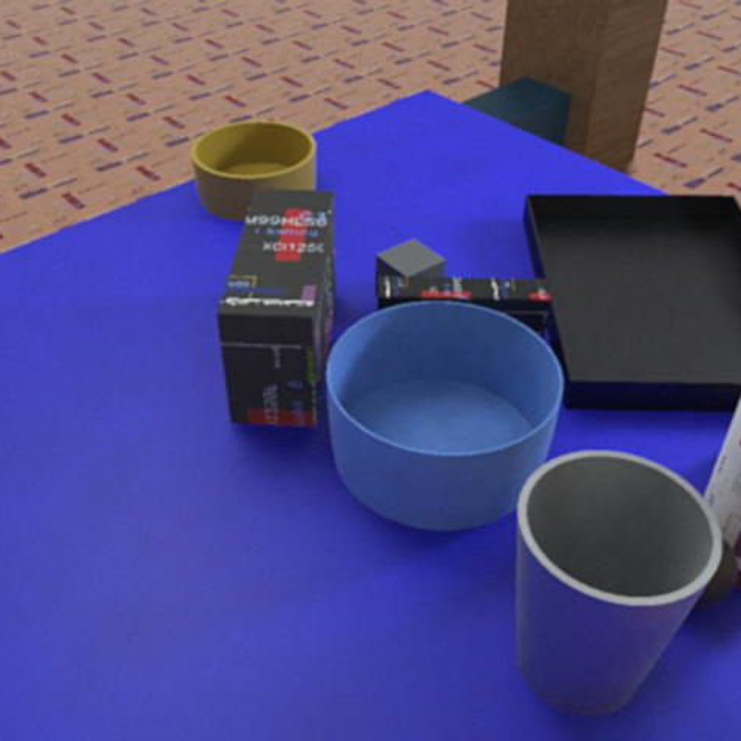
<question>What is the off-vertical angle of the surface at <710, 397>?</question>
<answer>0°.</answer>
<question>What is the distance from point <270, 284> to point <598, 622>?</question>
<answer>29.1 cm.</answer>
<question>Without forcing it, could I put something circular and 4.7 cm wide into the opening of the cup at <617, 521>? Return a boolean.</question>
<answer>True</answer>
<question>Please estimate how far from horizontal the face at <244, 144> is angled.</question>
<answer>87°.</answer>
